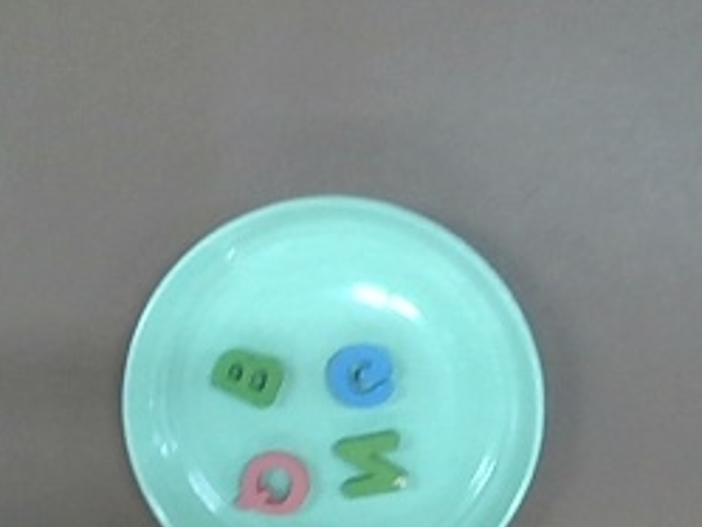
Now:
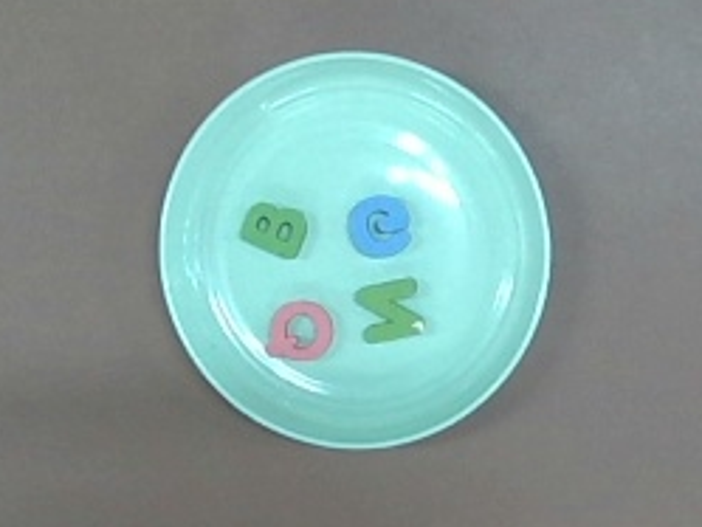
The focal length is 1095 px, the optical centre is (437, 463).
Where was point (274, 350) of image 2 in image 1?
[246, 504]
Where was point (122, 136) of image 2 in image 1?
[85, 276]
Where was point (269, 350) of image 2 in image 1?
[240, 504]
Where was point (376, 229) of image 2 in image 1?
[357, 379]
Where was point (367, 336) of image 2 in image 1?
[346, 490]
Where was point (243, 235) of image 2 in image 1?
[214, 382]
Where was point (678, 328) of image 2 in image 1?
[676, 482]
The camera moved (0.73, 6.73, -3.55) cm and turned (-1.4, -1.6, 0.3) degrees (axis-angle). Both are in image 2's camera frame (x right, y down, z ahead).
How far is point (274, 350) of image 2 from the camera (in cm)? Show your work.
Same point in image 1: (246, 504)
Lens distortion: small
Corrected for the turn = (246, 504) rotated by (1.4, 1.6, -0.3) degrees = (278, 478)
Disparity in y = 478 − 350 = 128 px
Pixels from centre = 478 − 463 = 15 px
Depth = (focal length × move down − pixels from centre × move ahead) / disparity = (1095 × 6.73 − 15 × (-3.55)) / 128 = (7369.35 − (-53.25)) / 128 = 7422.6 / 128 = 58.0 cm
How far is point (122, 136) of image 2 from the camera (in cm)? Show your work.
Same point in image 1: (85, 276)
Lens distortion: small
Corrected for the turn = (85, 276) rotated by (1.4, 1.6, -0.3) degrees = (116, 252)
Disparity in y = 252 − 136 = 116 px
Pixels from centre = 252 − 463 = -211 px
Depth = (focal length × move down − pixels from centre × move ahead) / disparity = (1095 × 6.73 − (-211) × (-3.55)) / 116 = (7369.35 − 749.05) / 116 = 6620.3 / 116 = 57.1 cm
